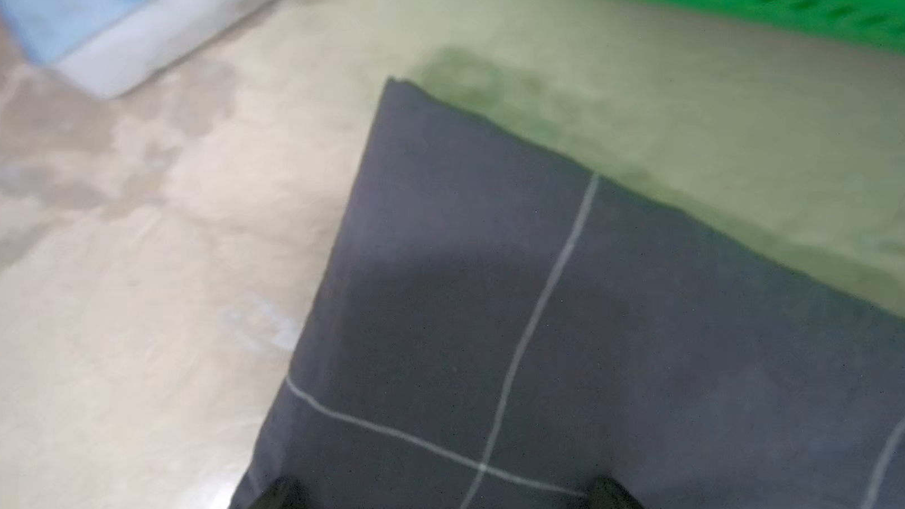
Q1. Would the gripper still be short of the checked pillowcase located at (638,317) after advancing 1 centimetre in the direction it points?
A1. yes

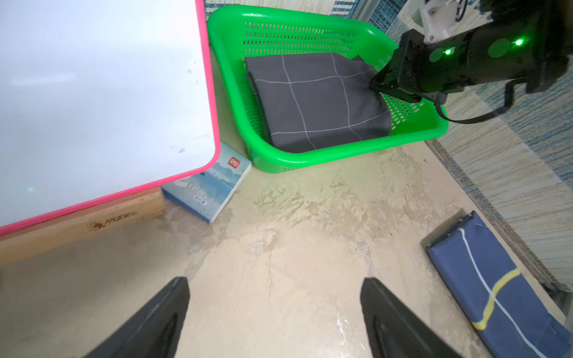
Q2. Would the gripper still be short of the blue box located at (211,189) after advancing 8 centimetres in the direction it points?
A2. yes

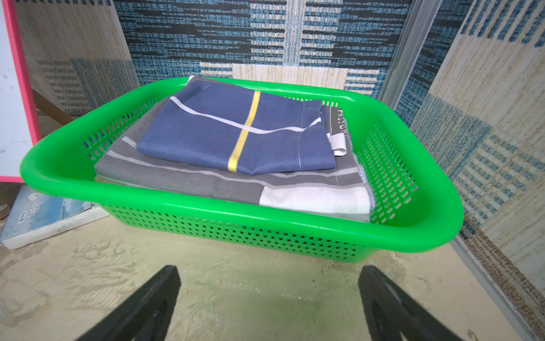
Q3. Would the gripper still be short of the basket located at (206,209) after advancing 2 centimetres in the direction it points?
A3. yes

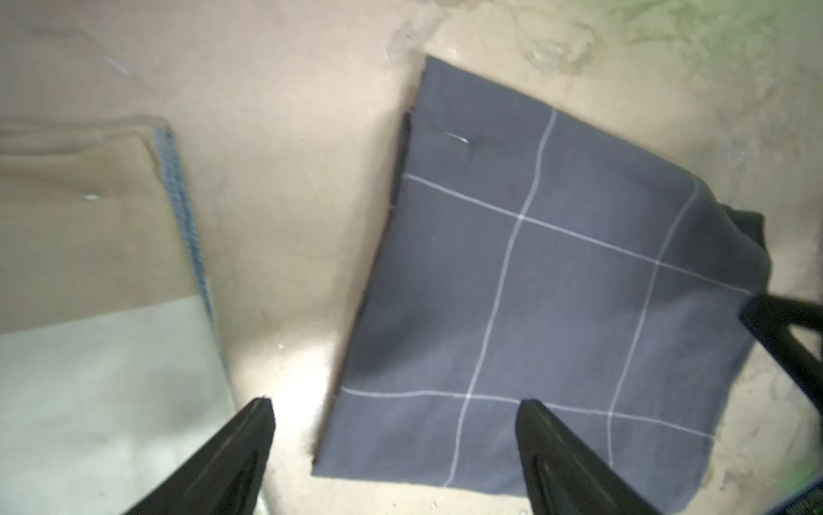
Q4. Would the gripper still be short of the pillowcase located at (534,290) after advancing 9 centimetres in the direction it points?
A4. no

